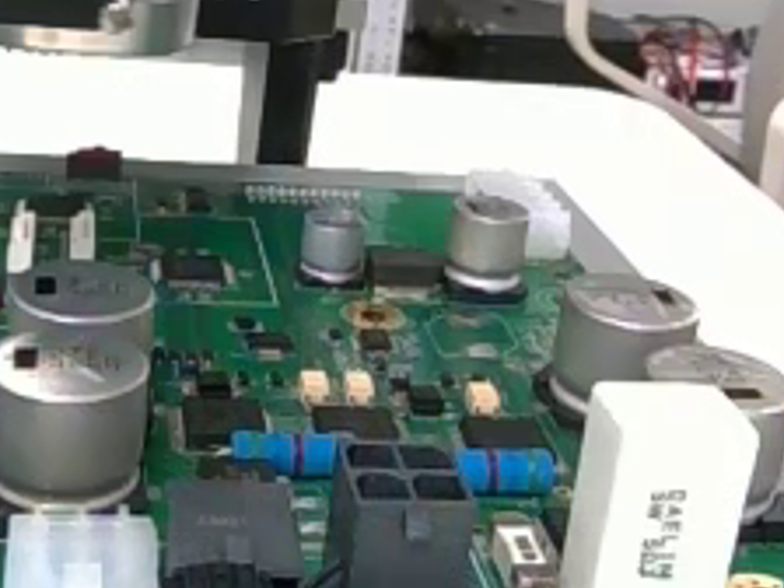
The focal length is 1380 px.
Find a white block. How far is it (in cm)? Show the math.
Position in the image: (659, 498)
Edge pixels: (573, 502), (735, 532)
Apparent size = √((735 − 573)² + (532 − 502)²) = 165 px
True size ≈ 1.7 cm
Depth = focal length × true size / apparent size = 1380 × 1.7 / 165 = 14.2 cm
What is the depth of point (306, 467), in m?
0.177
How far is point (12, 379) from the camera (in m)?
0.162
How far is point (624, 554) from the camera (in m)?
0.149
